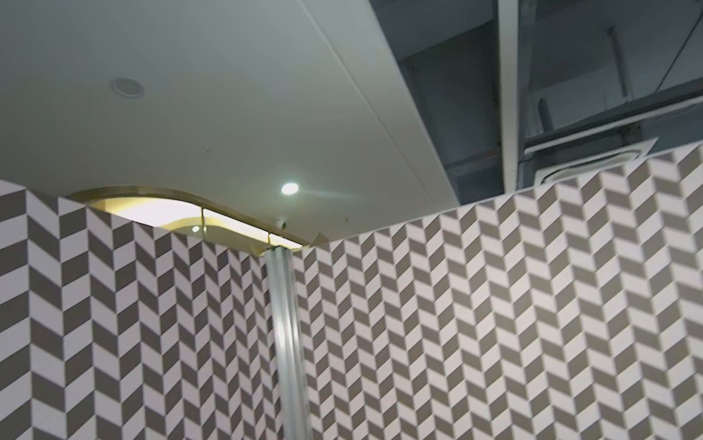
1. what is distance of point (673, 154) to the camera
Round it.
0.52 metres from the camera.
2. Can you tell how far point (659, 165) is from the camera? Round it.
Roughly 0.52 metres.
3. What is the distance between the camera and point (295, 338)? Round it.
I'd say 0.62 metres.
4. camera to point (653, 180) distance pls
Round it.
About 0.52 metres from the camera.
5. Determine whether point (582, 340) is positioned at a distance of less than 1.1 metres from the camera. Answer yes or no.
Yes
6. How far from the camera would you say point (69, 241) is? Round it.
About 0.35 metres.
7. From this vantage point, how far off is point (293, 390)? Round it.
Roughly 0.59 metres from the viewpoint.
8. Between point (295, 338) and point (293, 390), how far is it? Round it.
About 0.08 metres.
